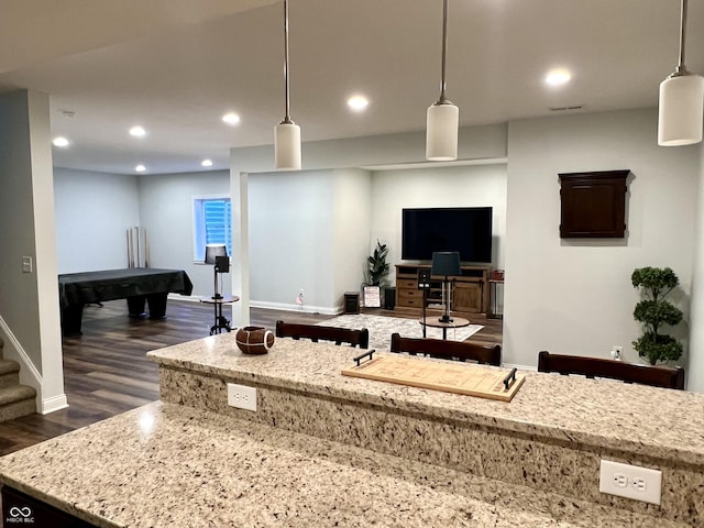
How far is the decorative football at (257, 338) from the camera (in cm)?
176.6
